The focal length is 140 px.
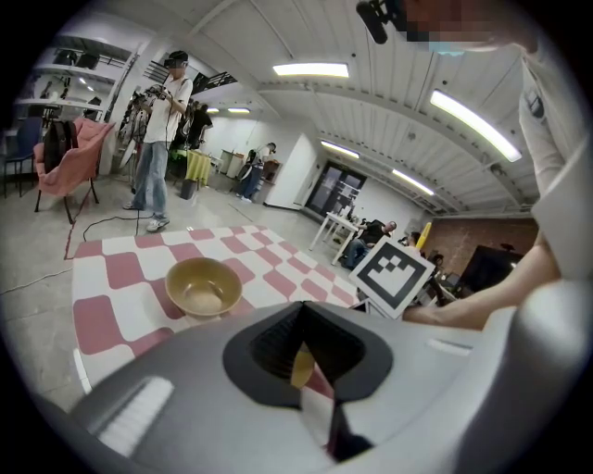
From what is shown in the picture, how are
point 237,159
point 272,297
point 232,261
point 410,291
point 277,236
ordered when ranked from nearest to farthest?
1. point 410,291
2. point 272,297
3. point 232,261
4. point 277,236
5. point 237,159

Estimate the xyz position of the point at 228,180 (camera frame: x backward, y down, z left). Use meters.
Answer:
(-3.638, -1.627, 2.063)

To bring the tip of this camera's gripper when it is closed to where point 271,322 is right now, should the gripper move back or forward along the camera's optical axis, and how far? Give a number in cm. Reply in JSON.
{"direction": "back", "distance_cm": 3.7}

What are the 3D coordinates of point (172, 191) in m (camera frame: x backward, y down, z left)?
(-1.843, -0.769, 2.167)

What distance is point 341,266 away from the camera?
8.580 feet

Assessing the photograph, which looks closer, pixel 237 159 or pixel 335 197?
pixel 237 159

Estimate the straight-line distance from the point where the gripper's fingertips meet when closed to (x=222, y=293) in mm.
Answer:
189

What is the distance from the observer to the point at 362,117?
86.85 inches

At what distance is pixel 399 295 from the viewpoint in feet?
0.35

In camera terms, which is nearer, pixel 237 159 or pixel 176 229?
pixel 176 229

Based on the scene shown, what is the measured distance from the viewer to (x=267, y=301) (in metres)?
0.27

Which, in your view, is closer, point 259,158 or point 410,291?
point 410,291

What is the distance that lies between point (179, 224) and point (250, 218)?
4.445 ft

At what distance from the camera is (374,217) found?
4472 mm

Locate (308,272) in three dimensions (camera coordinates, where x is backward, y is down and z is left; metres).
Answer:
(-0.460, 0.124, -0.029)

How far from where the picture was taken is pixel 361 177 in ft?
14.65

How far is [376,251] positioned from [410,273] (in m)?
0.04

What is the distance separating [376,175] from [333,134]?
197.3 centimetres

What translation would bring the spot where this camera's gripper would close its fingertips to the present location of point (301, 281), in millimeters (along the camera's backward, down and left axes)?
(-288, 82, 2)

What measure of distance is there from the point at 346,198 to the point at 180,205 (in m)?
4.68

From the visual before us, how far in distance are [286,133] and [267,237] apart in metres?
4.07

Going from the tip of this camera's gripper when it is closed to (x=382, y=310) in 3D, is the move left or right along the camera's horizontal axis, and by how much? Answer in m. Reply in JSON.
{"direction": "right", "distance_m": 0.069}

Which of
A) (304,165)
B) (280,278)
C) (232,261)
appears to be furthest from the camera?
(304,165)

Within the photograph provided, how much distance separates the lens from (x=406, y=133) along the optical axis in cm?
193.6

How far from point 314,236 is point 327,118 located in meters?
3.09

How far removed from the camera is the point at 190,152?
179.5 centimetres

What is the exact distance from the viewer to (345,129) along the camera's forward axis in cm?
299.4
